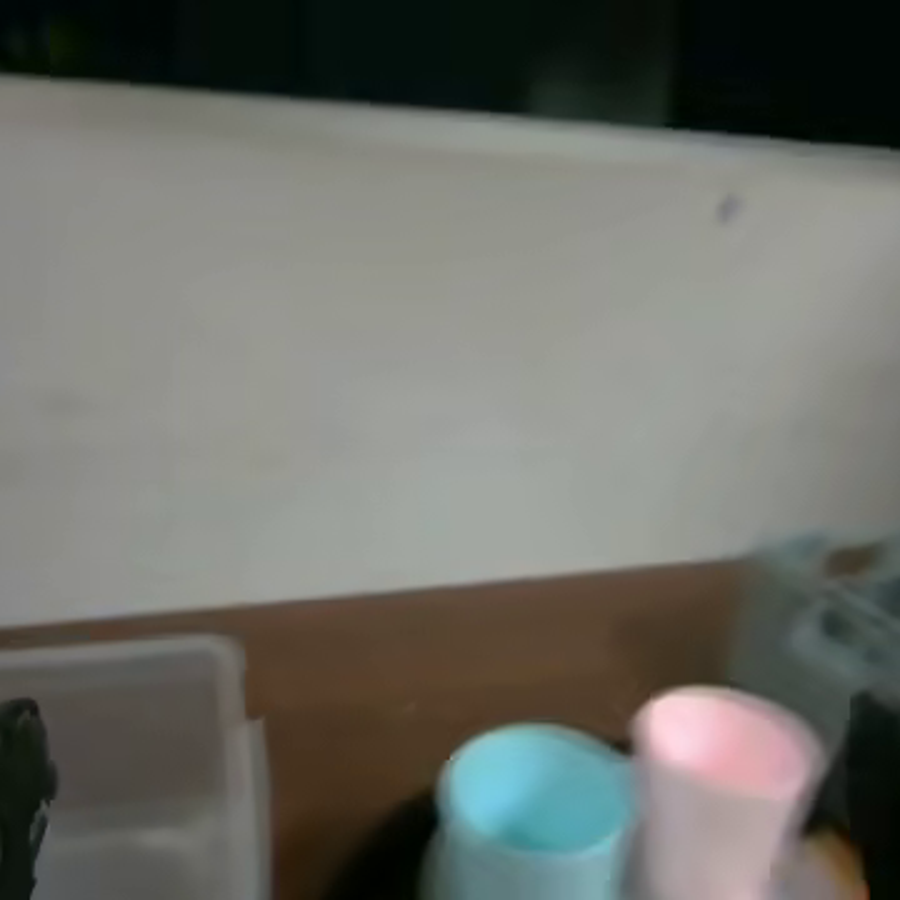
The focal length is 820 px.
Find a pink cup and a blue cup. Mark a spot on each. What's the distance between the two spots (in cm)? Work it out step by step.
Pink cup: pixel (726, 748), depth ≈ 36.9 cm
Blue cup: pixel (536, 783), depth ≈ 35.3 cm
Difference in the image plane ≈ 8.9 cm
Depth difference = 36.9 − 35.3 = 1.6 cm
Distance = √(difference in the image plane² + depth difference²) = √(8.9² + 1.6²) = 9.0 cm
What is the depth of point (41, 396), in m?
0.57
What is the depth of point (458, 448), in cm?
68.0
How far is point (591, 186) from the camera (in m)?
0.65
